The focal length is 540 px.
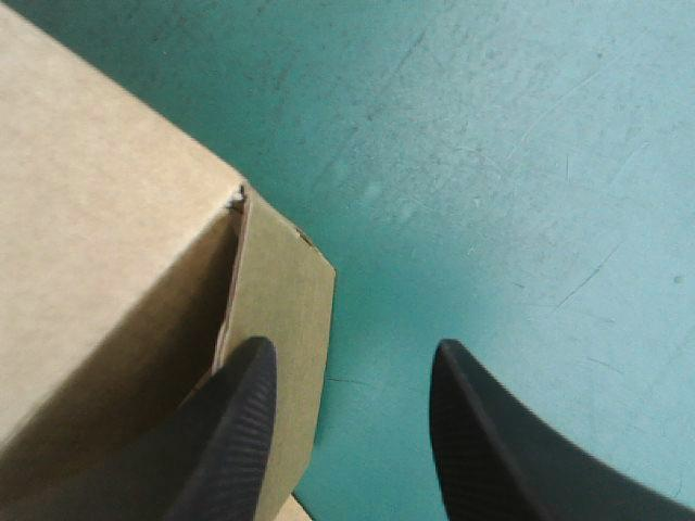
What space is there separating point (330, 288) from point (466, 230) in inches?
2.99

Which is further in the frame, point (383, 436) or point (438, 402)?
point (383, 436)

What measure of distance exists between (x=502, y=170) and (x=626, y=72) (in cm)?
7.4

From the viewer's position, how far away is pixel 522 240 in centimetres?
27.3

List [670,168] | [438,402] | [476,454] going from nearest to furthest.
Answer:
[476,454] < [438,402] < [670,168]

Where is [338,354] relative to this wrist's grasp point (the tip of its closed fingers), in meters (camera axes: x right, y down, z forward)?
(-0.006, 0.032, 0.165)

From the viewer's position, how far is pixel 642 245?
0.867 feet

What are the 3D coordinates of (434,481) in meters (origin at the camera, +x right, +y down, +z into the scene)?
(0.046, 0.128, 0.281)

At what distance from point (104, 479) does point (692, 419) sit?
283mm

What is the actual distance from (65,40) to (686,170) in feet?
1.105

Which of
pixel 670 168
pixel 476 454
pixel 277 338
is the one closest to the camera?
pixel 476 454

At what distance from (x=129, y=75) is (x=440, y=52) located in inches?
6.75

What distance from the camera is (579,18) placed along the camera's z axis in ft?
0.877

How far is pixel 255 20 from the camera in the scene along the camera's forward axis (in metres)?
0.292

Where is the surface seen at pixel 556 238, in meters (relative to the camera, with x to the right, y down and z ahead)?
(0.106, 0.001, 0.271)

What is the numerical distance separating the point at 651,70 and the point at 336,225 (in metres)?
0.172

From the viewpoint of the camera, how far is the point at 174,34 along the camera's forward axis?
0.981 feet

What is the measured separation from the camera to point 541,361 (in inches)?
10.73

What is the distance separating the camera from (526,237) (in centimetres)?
27.3

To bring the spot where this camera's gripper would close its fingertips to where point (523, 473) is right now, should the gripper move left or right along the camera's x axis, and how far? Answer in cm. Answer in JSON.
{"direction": "right", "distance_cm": 2.2}

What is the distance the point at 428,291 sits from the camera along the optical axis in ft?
0.919

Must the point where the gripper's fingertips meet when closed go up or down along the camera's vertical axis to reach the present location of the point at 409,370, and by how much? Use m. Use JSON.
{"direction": "down", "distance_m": 0.039}

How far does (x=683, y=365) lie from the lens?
0.262 meters

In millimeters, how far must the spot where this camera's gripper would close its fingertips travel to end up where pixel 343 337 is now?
166

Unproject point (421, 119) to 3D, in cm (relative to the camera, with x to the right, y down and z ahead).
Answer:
(3.9, -6.0, 27.9)

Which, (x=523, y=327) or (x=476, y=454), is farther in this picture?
(x=523, y=327)

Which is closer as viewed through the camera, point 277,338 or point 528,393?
point 277,338
